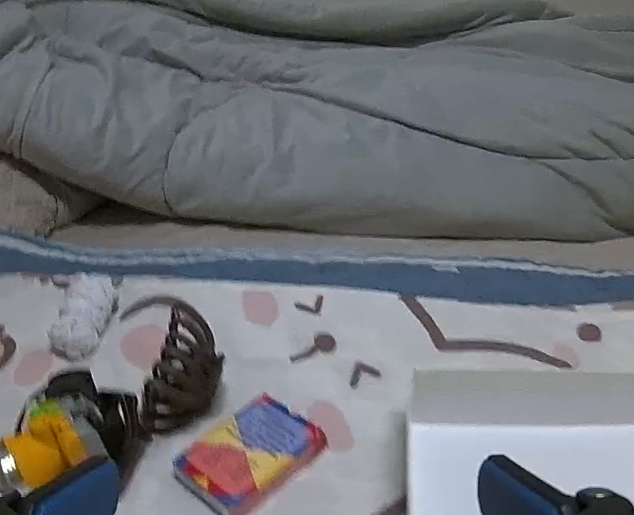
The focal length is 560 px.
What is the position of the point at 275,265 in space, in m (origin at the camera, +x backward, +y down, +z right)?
(-0.550, 0.008, -0.041)

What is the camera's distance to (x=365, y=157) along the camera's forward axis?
2.126ft

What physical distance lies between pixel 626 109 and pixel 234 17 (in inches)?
23.85

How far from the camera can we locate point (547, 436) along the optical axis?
1.216 feet

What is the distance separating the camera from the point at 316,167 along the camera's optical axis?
2.112 feet

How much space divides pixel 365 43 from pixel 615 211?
1.596ft

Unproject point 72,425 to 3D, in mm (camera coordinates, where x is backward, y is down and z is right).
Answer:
(-324, 106, -159)

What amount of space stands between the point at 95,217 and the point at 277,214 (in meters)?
0.26

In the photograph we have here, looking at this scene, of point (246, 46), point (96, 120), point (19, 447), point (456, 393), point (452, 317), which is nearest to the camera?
point (19, 447)

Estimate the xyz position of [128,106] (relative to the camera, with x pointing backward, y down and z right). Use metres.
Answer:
(-0.645, -0.191, -0.230)

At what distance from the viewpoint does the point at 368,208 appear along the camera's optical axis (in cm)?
64.2

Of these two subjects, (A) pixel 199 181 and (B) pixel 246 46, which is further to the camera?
(B) pixel 246 46

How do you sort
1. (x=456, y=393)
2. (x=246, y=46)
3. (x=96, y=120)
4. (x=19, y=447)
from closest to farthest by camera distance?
(x=19, y=447)
(x=456, y=393)
(x=96, y=120)
(x=246, y=46)

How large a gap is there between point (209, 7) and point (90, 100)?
0.31 meters

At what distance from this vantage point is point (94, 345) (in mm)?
448

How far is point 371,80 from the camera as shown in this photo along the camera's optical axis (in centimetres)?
70.5

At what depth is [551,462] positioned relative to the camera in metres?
0.35

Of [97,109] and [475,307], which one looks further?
[97,109]

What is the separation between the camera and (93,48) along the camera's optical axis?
2.247 ft

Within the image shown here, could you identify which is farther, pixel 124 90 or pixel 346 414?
pixel 124 90

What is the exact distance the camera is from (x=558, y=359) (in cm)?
44.4

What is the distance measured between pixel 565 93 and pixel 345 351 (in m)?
0.50

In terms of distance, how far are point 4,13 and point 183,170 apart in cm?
35.9
